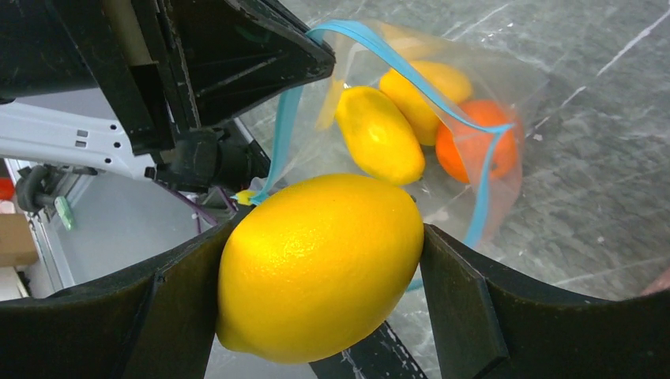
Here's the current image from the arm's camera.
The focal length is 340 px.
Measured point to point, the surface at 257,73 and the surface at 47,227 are 0.859 m apart.
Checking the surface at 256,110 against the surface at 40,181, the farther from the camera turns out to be the surface at 40,181.
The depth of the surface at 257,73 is 0.163 m.
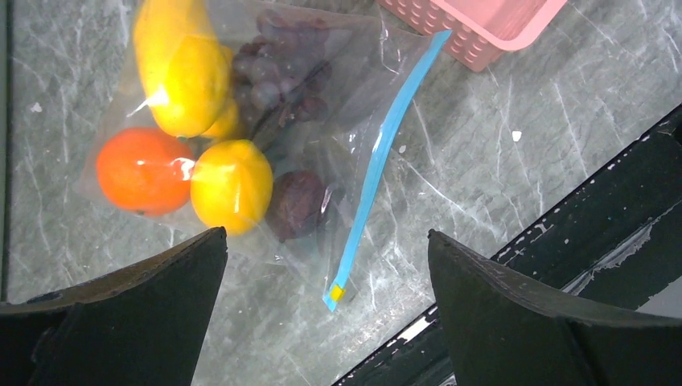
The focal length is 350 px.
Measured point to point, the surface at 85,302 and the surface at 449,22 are 0.283 m apart.
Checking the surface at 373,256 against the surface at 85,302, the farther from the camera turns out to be the surface at 373,256.
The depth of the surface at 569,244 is 0.320 m.
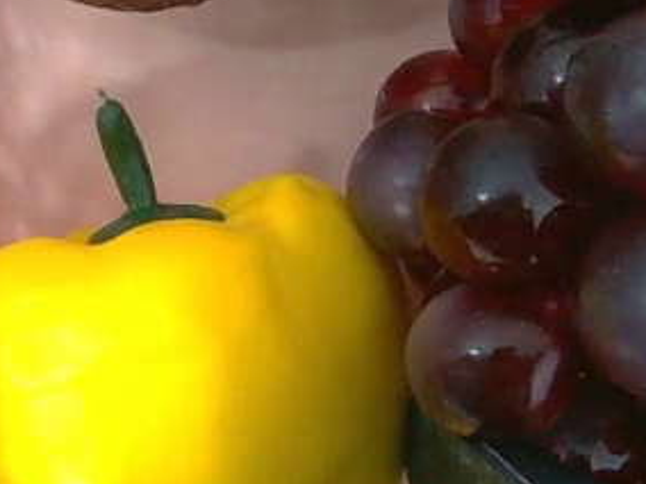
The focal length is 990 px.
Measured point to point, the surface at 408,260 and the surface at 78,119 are 0.078 m apart.
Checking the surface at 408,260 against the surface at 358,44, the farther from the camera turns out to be the surface at 358,44.
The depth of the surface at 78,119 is 0.176 m.
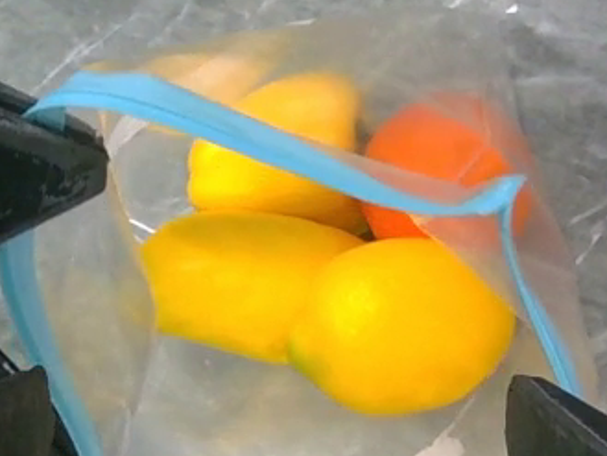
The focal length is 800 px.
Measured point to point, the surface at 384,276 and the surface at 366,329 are 0.021 m apart.
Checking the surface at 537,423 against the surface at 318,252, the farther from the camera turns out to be the surface at 318,252.
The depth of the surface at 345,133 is 0.355 m.
